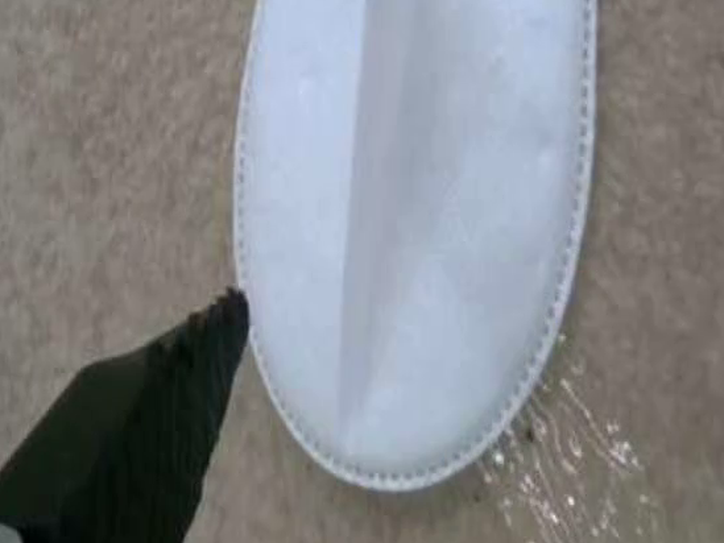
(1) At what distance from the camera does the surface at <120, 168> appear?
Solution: Roughly 219 millimeters from the viewpoint.
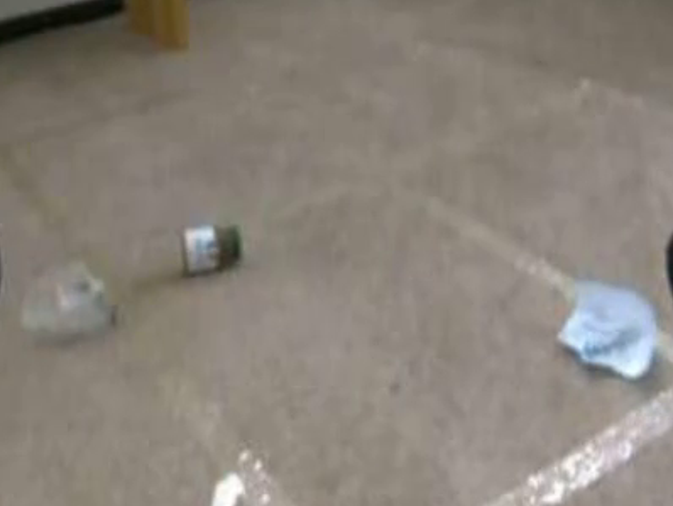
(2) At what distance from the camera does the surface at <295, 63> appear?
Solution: Roughly 2028 millimeters from the viewpoint.
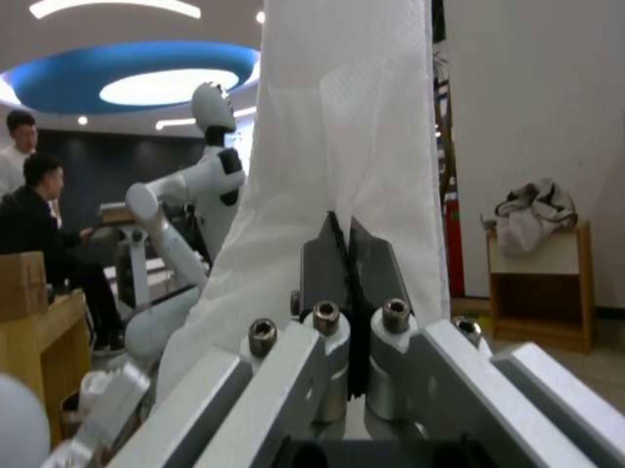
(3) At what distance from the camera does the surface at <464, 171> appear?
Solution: Roughly 2160 millimeters from the viewpoint.
